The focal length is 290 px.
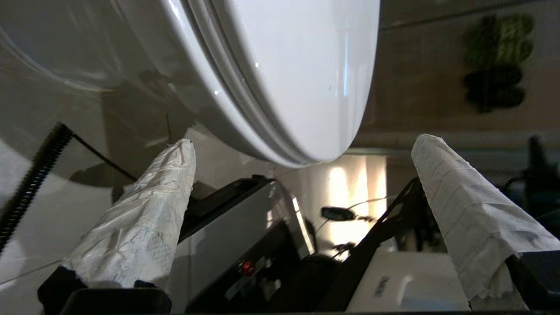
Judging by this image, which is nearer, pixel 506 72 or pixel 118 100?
pixel 118 100

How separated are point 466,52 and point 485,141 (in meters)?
0.589

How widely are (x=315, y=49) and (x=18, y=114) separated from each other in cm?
48.3

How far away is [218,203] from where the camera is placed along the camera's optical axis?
495 millimetres

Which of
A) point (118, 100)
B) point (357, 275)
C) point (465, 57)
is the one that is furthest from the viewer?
point (465, 57)

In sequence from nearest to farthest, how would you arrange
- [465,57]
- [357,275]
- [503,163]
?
1. [357,275]
2. [503,163]
3. [465,57]

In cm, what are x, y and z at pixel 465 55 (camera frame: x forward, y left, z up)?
(141.3, -90.2, 49.5)

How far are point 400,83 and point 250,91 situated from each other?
1.636m

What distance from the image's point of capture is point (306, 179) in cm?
120.8

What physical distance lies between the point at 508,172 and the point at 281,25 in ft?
3.812

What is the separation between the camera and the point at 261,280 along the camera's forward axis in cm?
56.4

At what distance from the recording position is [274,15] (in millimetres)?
209

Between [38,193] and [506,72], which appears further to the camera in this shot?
[506,72]

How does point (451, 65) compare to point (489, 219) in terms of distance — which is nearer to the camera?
point (489, 219)

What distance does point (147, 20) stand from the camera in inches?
7.49

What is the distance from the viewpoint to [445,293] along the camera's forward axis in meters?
0.335

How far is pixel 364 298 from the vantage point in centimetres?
35.5

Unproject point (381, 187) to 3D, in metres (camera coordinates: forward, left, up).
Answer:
(1.317, -0.460, -0.135)

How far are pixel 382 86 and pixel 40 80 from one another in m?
1.605

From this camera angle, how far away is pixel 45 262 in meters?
0.485

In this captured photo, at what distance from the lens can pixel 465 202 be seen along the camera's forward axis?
0.089m

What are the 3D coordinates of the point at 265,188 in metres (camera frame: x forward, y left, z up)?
(0.561, 0.029, -0.059)

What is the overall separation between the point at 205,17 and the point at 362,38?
25.7cm
